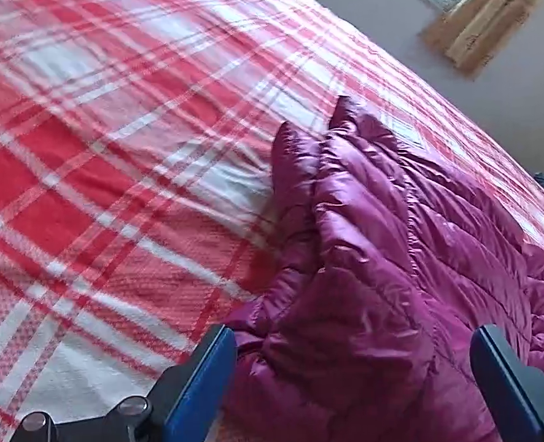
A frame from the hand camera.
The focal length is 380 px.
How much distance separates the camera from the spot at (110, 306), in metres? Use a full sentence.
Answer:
Relative to the camera, the spot at (110, 306) sits at a depth of 0.142 m.
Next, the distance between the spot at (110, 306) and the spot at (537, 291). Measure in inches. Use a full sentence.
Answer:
Taking depth into account, the spot at (110, 306) and the spot at (537, 291) are 13.2 in apart.
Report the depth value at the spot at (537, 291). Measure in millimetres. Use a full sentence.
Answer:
The spot at (537, 291) sits 277 mm from the camera.
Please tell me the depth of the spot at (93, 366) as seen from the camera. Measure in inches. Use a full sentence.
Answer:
The camera is separated from the spot at (93, 366) by 4.8 in.
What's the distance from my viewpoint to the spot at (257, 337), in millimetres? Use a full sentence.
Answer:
Measured from the camera, the spot at (257, 337) is 144 mm away.
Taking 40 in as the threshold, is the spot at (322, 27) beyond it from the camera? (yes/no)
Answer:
No.
